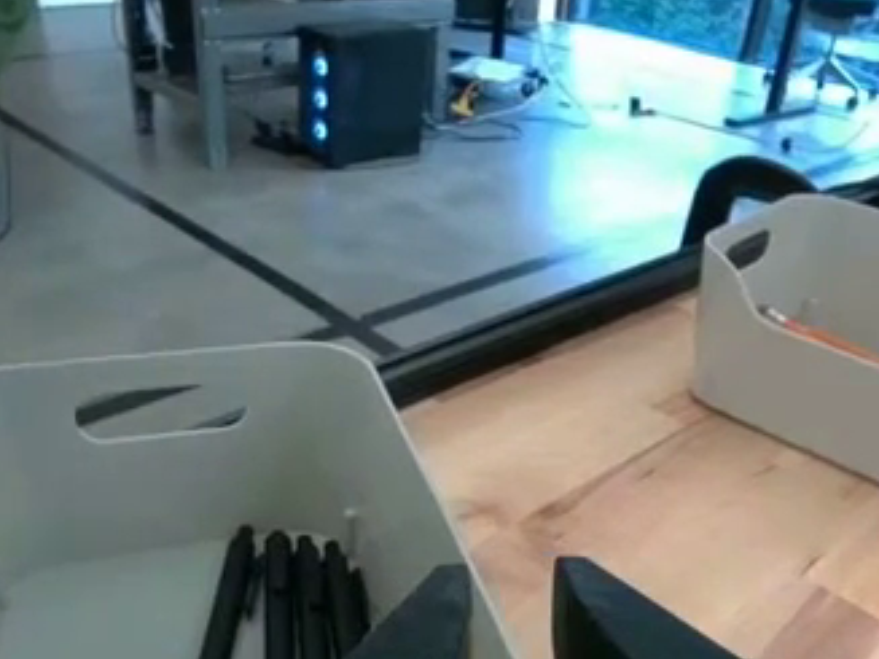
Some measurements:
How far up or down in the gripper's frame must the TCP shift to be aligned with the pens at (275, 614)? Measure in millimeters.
down by 98 millimeters
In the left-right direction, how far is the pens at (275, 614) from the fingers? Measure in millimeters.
left by 62 millimeters
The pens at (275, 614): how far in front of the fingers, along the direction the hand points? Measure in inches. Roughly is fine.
approximately 6 inches
